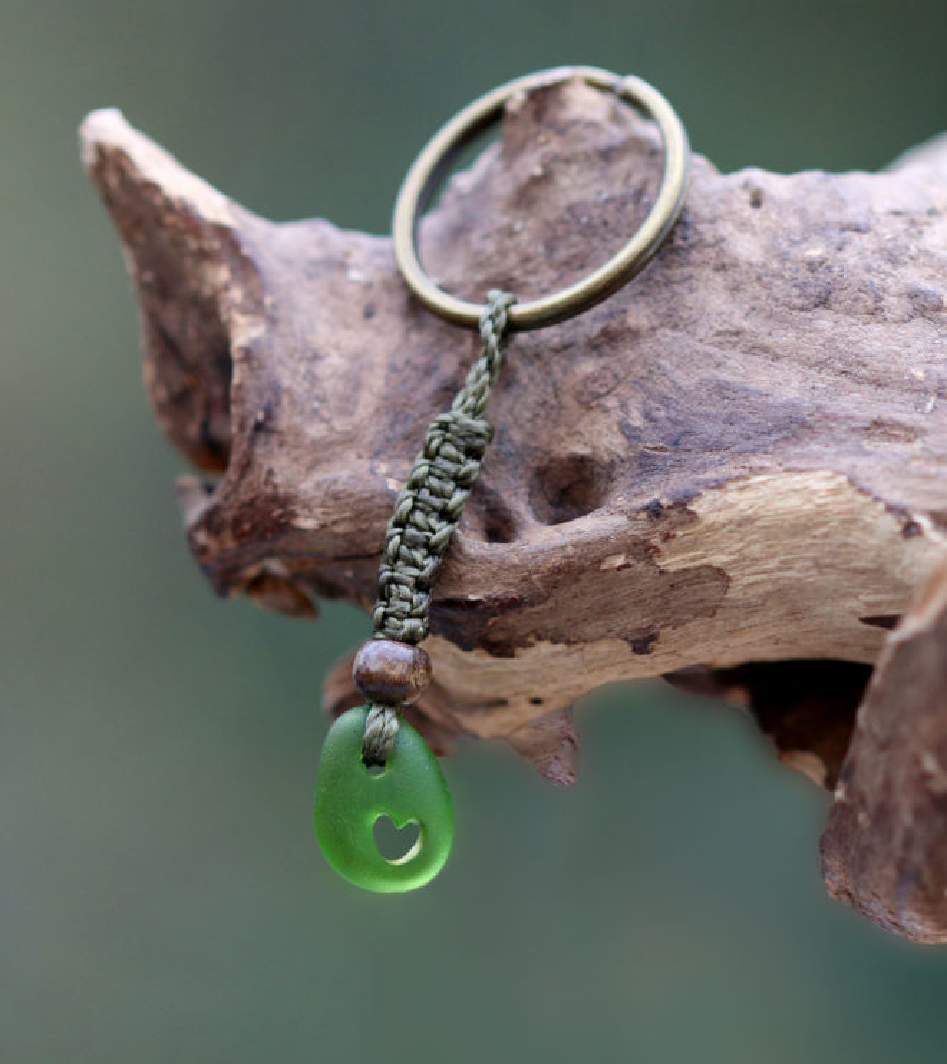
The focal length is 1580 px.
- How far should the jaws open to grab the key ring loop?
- 35 mm
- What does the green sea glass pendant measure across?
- 14 mm
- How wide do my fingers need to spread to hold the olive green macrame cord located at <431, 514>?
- 6 mm
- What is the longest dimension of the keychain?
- 86 mm
